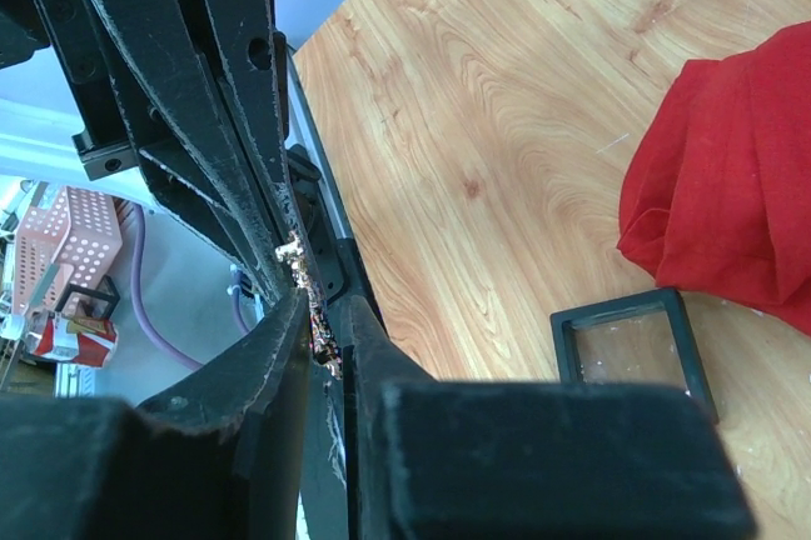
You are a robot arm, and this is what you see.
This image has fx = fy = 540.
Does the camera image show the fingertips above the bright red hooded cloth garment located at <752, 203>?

no

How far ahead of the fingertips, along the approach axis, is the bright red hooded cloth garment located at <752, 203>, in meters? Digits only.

0.096

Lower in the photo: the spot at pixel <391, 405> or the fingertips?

the spot at pixel <391, 405>

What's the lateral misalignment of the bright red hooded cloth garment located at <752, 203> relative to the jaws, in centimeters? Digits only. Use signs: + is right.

+20.2

